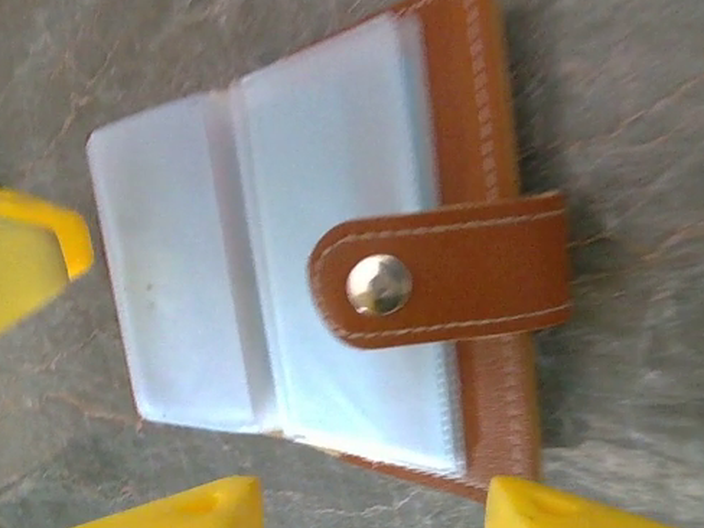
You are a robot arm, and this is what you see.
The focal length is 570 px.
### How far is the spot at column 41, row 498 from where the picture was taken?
about 0.297 m

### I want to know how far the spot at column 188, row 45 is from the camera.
about 0.175 m

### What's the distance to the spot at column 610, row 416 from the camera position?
about 0.112 m

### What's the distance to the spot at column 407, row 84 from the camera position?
about 0.115 m

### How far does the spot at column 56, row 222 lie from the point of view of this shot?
about 0.158 m

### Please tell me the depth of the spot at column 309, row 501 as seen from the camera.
about 0.171 m

